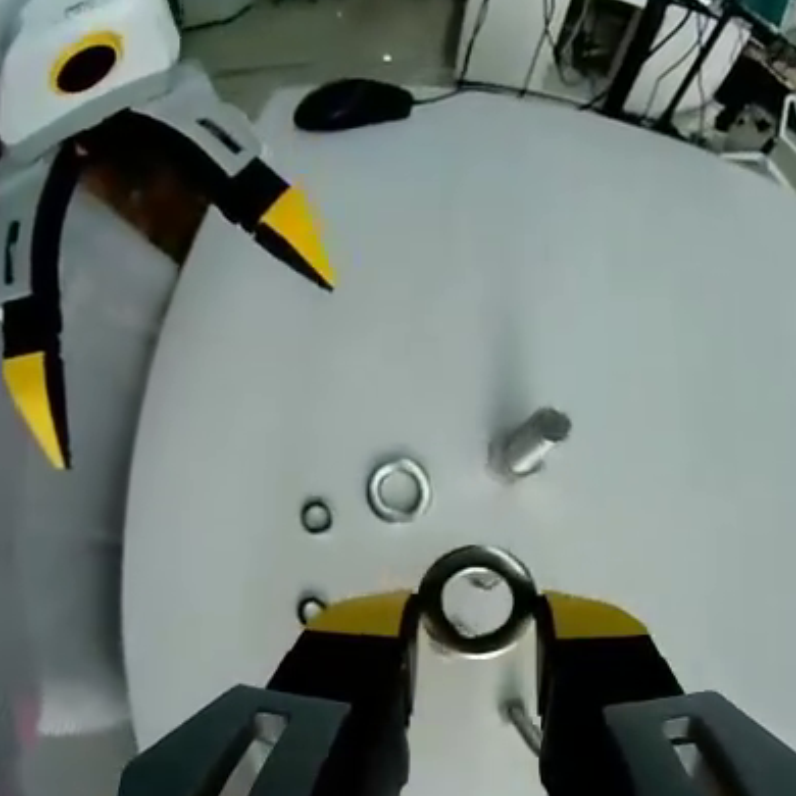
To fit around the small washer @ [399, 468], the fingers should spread 1.4 in.
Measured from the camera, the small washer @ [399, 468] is 9.2 in away.
